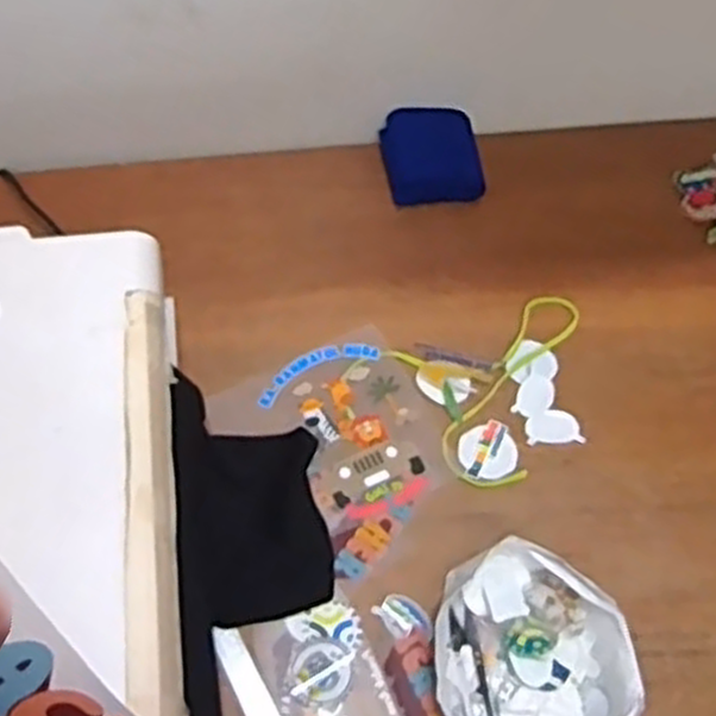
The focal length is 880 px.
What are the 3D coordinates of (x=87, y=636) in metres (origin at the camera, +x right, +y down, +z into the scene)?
(-0.202, 0.206, 0.630)

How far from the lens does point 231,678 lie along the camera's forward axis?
30.93 inches

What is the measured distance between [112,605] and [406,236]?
1.895 ft

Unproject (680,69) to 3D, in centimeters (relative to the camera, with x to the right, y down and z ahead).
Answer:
(37.2, -34.0, 110.5)

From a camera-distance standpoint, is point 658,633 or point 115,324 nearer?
point 115,324

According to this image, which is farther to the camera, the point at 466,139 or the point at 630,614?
the point at 466,139

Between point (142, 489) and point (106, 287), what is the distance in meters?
0.195

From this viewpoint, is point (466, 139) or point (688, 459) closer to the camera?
point (688, 459)

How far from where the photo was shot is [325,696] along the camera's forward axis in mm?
787

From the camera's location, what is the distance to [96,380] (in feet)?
2.374

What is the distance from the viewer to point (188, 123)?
106.8 centimetres

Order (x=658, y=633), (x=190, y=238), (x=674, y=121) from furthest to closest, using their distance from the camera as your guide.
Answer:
1. (x=674, y=121)
2. (x=190, y=238)
3. (x=658, y=633)

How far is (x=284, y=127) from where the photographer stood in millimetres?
1099

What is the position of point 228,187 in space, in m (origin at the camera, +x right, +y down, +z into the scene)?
(-0.164, -0.211, 1.085)

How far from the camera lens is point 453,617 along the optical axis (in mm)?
833

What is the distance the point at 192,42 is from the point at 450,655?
2.317 feet

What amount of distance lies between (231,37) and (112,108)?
6.45 inches

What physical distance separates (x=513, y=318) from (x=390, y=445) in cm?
21.1

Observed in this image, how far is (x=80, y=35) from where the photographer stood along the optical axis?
3.088 feet

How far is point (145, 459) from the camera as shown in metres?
0.701

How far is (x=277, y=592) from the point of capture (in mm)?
818

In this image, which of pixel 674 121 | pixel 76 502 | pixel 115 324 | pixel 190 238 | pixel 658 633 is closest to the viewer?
pixel 76 502

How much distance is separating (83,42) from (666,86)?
68.8 cm
